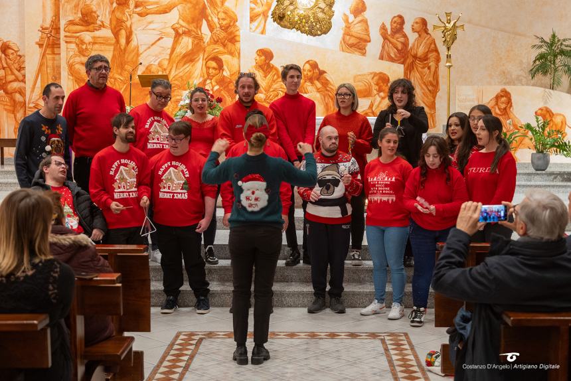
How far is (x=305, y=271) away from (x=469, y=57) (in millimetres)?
8882

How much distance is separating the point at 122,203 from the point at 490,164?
2.93 metres

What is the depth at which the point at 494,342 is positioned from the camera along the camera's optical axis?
2.79m

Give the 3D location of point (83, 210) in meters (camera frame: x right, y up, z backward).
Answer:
(-1.54, -0.15, -5.04)

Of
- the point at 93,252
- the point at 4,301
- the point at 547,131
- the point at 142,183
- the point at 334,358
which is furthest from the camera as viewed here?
the point at 547,131

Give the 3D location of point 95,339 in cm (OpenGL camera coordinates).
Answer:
(-100, -79, -347)

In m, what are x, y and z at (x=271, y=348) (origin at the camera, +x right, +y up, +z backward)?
(-0.10, -1.14, -4.73)

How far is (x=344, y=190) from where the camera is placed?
563 cm

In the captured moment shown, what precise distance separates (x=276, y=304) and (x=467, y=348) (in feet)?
10.4

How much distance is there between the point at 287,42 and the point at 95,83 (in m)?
7.70

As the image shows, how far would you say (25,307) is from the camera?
263 centimetres

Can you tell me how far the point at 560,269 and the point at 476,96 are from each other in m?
11.4

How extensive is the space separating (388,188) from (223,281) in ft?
6.07

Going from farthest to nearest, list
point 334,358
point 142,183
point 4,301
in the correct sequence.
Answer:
point 142,183, point 334,358, point 4,301

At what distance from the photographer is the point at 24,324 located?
251cm

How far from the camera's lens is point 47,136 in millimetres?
5441

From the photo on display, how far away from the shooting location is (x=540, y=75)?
1357 centimetres

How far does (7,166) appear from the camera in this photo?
1212 cm

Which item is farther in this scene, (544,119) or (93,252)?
(544,119)

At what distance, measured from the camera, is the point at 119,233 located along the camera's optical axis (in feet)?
17.4

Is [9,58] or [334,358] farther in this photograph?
[9,58]

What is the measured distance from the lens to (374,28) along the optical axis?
13.3m
